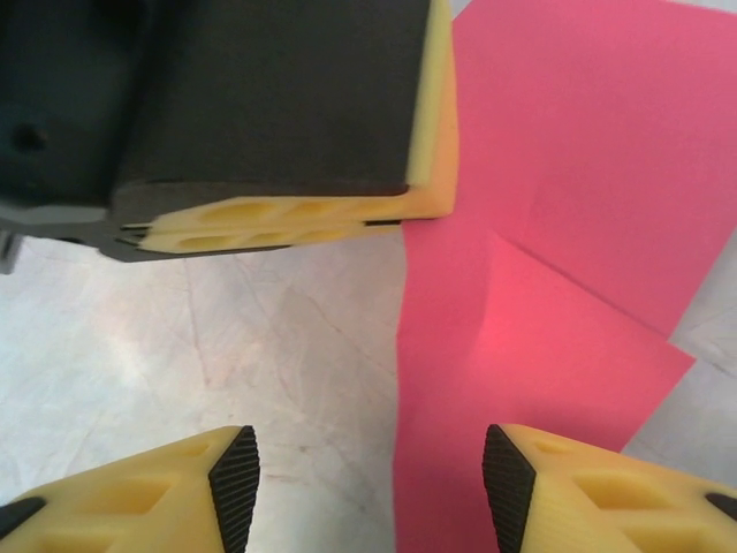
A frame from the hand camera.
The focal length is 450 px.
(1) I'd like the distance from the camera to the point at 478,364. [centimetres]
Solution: Approx. 12.5cm
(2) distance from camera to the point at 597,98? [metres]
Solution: Approx. 0.145m
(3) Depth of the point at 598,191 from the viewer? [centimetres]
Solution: Approx. 13.5cm
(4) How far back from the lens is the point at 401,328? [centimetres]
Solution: Approx. 13.5cm
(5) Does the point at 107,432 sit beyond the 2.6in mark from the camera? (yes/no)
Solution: Yes
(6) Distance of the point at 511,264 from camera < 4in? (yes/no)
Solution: No
